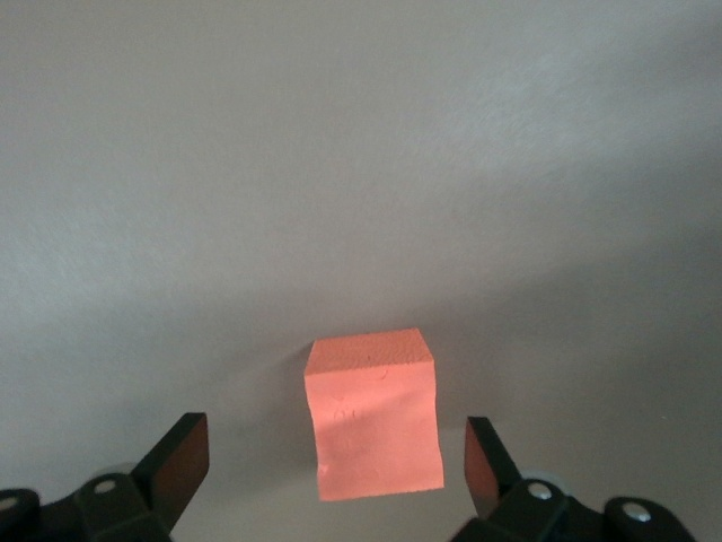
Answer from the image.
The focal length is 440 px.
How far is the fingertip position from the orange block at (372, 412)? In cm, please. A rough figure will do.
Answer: 3 cm
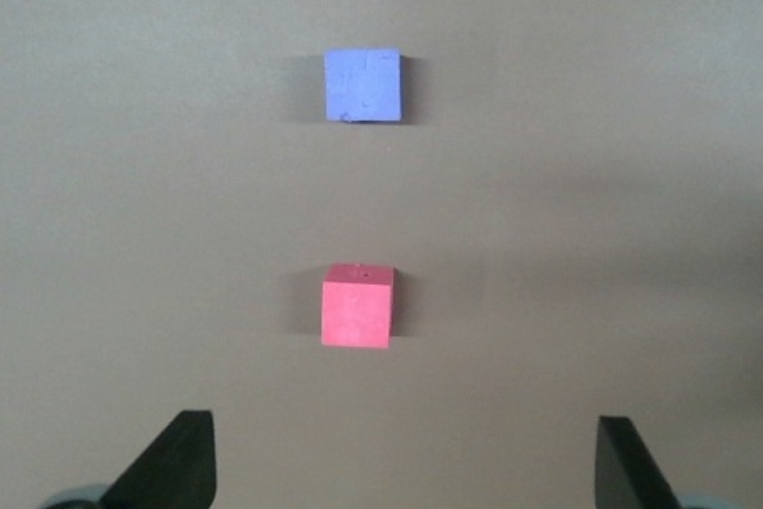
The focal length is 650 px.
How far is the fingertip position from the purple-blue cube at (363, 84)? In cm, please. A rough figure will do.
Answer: 41 cm
